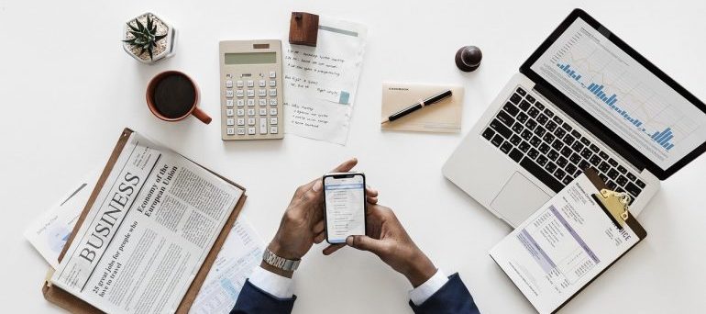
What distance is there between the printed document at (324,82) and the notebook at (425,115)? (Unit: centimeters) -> That's roughly 19.6 cm.
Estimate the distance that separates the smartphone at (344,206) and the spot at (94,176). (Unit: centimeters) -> Roughly 46.4 cm.
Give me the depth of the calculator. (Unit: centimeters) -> Roughly 117.4 cm.
